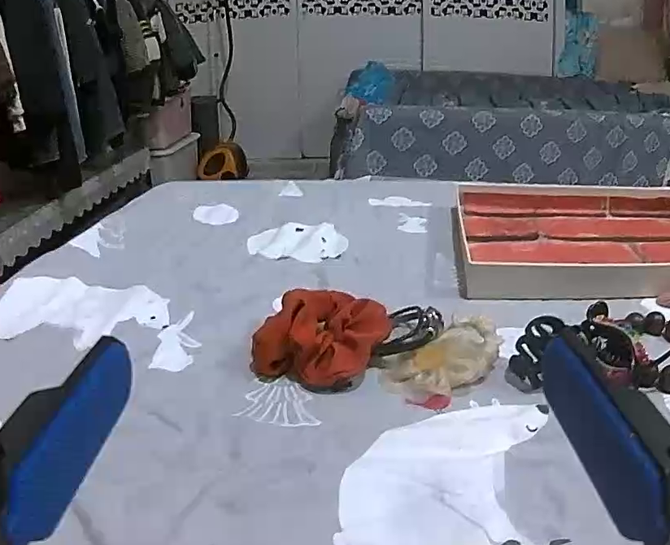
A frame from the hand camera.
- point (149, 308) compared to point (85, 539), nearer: point (85, 539)
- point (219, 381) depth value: 339 mm
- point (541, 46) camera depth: 3272 mm
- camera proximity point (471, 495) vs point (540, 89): point (471, 495)
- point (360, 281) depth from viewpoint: 470 mm
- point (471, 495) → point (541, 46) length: 3822 mm
